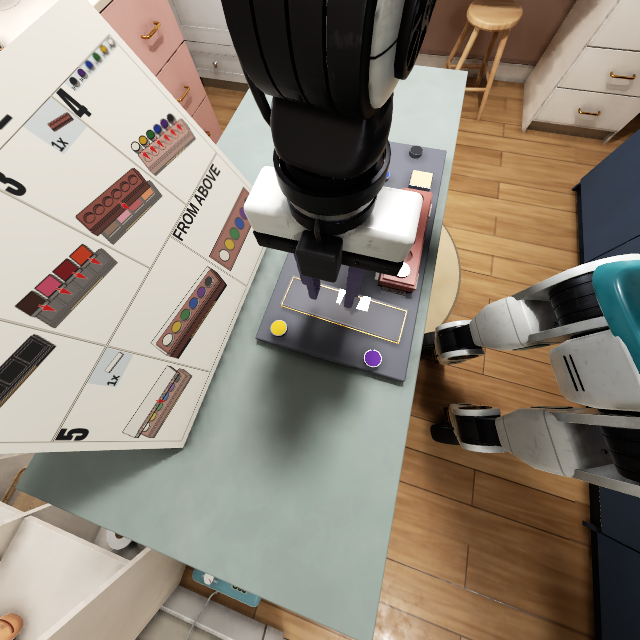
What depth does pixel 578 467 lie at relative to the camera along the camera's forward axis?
42.7cm

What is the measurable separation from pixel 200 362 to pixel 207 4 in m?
2.378

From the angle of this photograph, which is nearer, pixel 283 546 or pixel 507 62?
pixel 283 546

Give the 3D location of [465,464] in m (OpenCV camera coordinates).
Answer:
(0.642, 0.637, 1.013)

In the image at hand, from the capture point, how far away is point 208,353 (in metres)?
0.351

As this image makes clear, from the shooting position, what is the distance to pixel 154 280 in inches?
11.34

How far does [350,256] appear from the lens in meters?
0.189

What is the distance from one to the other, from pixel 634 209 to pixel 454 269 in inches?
29.08

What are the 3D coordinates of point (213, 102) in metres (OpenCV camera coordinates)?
(-0.856, -1.748, 1.846)

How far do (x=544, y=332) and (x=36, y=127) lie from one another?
0.796 metres

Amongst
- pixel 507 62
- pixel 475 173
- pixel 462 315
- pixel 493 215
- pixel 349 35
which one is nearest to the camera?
pixel 349 35

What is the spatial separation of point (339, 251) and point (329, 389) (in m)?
0.242

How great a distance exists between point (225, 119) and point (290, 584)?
98.36 inches

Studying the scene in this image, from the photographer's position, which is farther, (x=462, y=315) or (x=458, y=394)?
(x=462, y=315)

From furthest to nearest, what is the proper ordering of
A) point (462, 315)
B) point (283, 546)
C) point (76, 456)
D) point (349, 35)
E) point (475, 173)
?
1. point (475, 173)
2. point (462, 315)
3. point (76, 456)
4. point (283, 546)
5. point (349, 35)

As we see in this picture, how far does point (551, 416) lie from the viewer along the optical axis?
1.522 ft

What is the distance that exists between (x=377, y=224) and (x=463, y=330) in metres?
0.657

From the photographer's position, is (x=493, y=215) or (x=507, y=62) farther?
(x=507, y=62)

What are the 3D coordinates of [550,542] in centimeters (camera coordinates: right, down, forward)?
(92.2, 89.0, 91.9)

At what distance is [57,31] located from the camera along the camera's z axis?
0.213 metres

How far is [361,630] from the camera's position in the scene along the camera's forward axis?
267mm

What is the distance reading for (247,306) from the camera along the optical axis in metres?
0.399

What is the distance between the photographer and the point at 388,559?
0.924m
